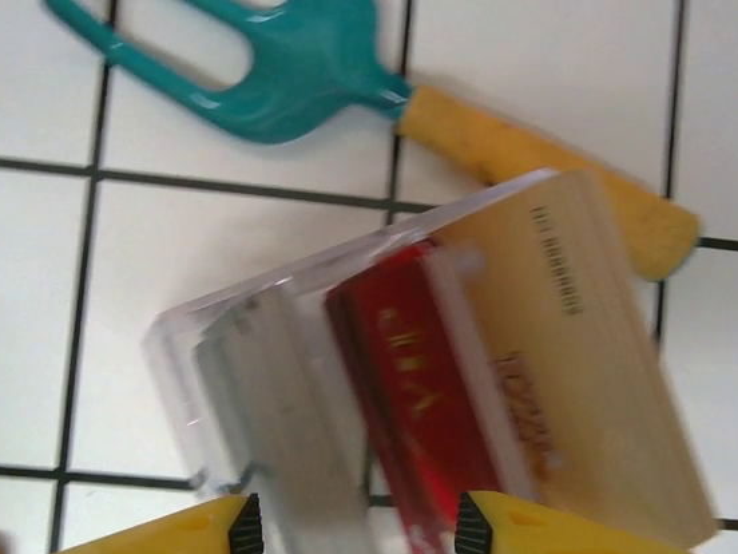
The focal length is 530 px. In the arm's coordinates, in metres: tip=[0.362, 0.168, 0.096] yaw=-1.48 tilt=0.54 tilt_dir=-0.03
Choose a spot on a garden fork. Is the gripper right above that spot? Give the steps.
Garden fork: at (256, 80)
Spot straight below the gripper: (349, 487)
Gap right in the image ≈ -0.026 m
Gap up in the image ≈ 0.121 m
Image right, in the arm's axes = (cos(yaw), sin(yaw)) = (cos(-1.48), sin(-1.48)) = (0.091, -0.996)
Image up, in the arm's axes = (-sin(yaw), cos(yaw)) = (0.996, 0.091)
Move = gap right · image right + gap up · image up = -0.026 · (0.091, -0.996) + 0.121 · (0.996, 0.091) = (0.118, 0.037) m
Target = tip + move = (0.362, 0.168) + (0.118, 0.037) = (0.480, 0.205) m
Distance to move = √(0.118² + 0.037²) = 0.124 m
Lined up (within 0.02 m)? 0.124 ≥ 0.02, so no
